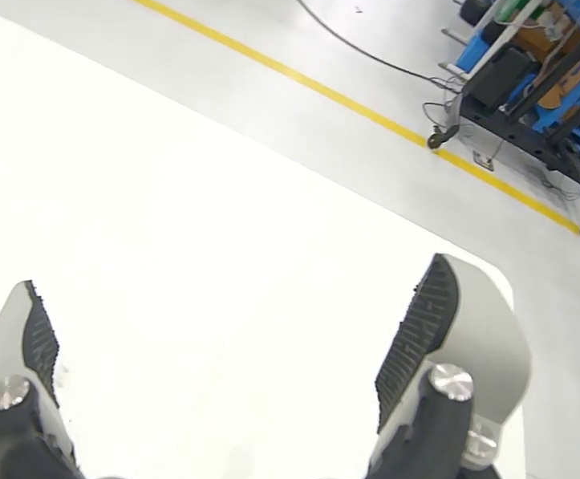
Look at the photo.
Operator: Depth check: which is nearer the camera, pixel 82,42 or pixel 48,217?
Robot: pixel 48,217
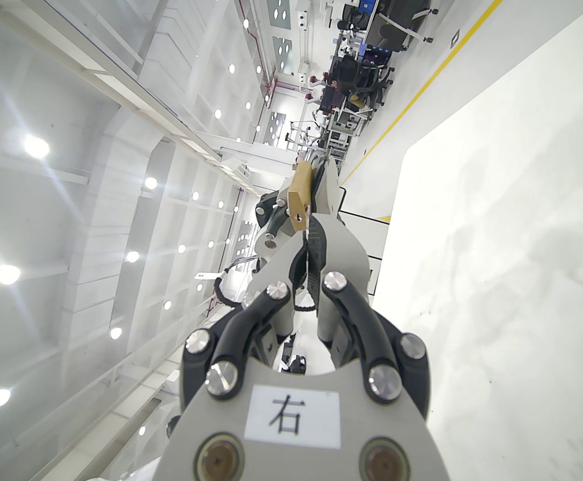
Operator: Depth check: which is nearer the camera, pixel 530,346 or pixel 516,26?
Robot: pixel 530,346
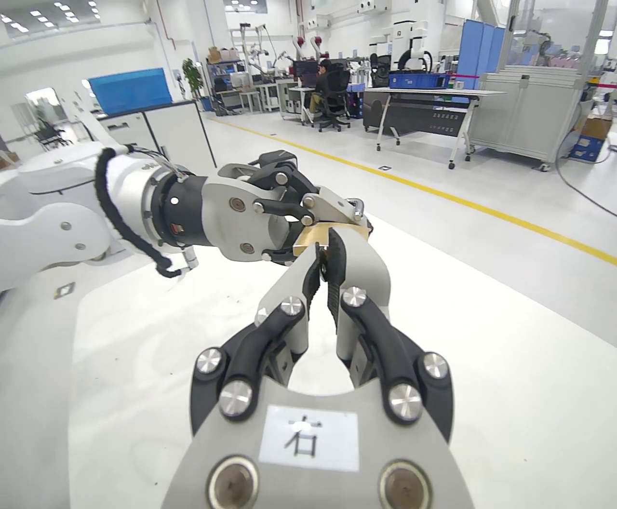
Operator: Depth check: which is nearer the camera, pixel 411,280 or pixel 248,20?
Robot: pixel 411,280
